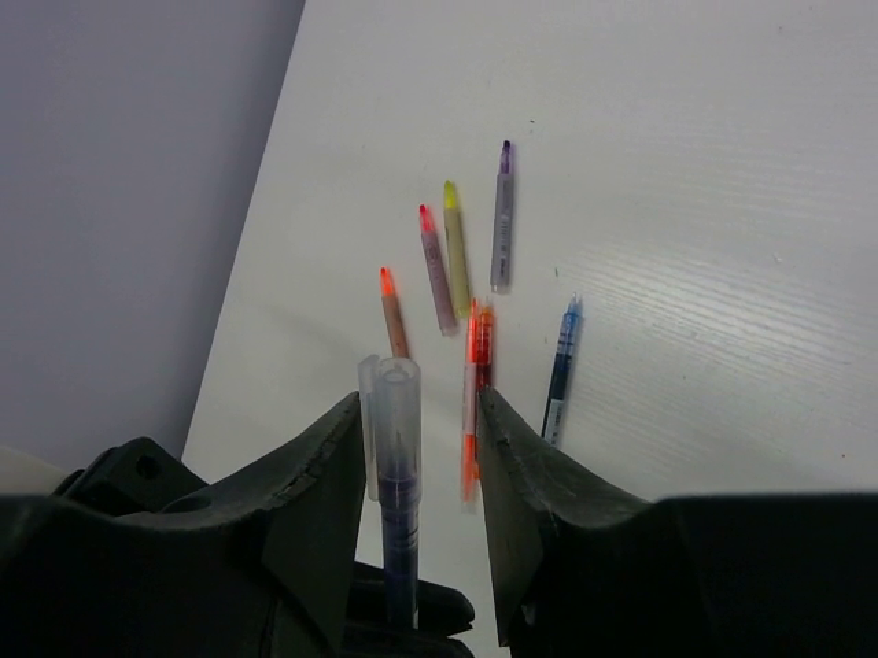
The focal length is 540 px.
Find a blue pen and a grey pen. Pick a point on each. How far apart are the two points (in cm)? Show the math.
Blue pen: pixel (553, 417), depth ≈ 32.2 cm
Grey pen: pixel (501, 254), depth ≈ 35.7 cm
Gap in the image plane ≈ 10.5 cm
Depth gap = 35.7 − 32.2 = 3.5 cm
Total distance = √(gap in the image plane² + depth gap²) = √(10.5² + 3.5²) = 11.1 cm
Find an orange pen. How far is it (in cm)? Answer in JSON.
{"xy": [468, 451], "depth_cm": 36.4}
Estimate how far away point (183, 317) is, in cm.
60.8
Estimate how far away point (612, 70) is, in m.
0.33
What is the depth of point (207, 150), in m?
0.57
